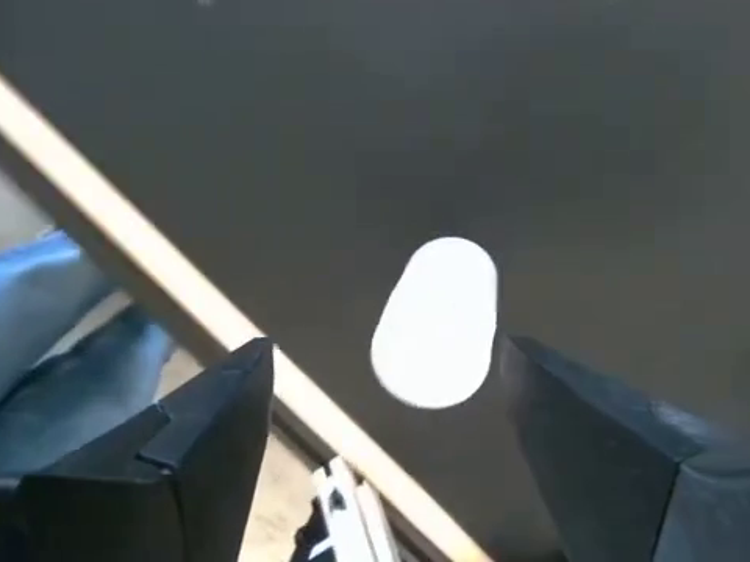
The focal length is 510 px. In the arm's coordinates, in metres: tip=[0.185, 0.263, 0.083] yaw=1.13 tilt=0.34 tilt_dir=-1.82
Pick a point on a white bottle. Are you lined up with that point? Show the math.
White bottle: at (436, 325)
Where the gripper would land: (433, 293)
Offset right in the picture ≈ 0.004 m
Offset up in the picture ≈ -0.004 m
Picture right, in the arm's axes = (cos(yaw), sin(yaw)) = (cos(1.13), sin(1.13)) = (0.427, 0.904)
Picture up, in the arm's axes = (-sin(yaw), cos(yaw)) = (-0.904, 0.427)
Move = offset right × picture right + offset up × picture up = 0.004 × (0.427, 0.904) + (-0.004) × (-0.904, 0.427) = (0.005, 0.002) m
Goal = tip + move = (0.185, 0.263) + (0.005, 0.002) = (0.190, 0.265) m
Distance to move = √(0.005² + 0.002²) = 0.005 m
Lined up (within 0.02 m)? 0.005 < 0.02, so yes
